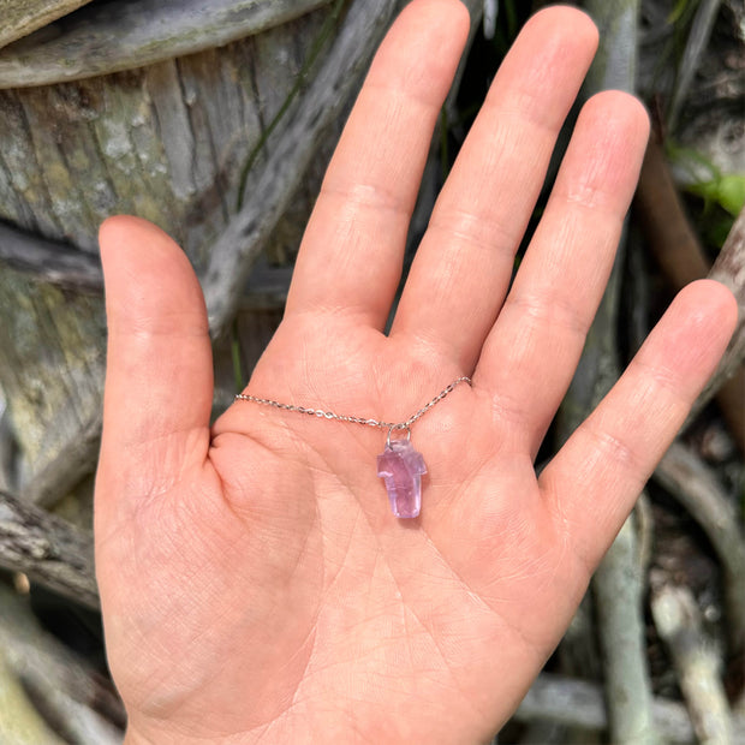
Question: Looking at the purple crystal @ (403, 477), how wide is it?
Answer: around 1.0 cm

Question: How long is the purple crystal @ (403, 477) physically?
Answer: around 1.8 cm

